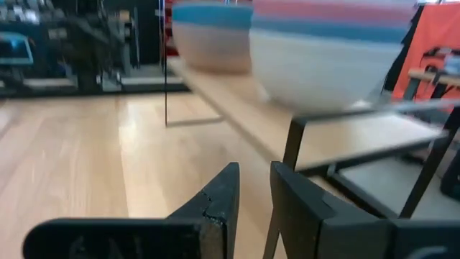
Which direction along each gripper axis, and how far, to get the fingertips on the white bowl at (317, 74)? Reply in plain English.
Answer:
Along the gripper's own axes, the white bowl at (317, 74) is offset from the fingertips by 65 mm to the right, 31 mm up and 111 mm forward.
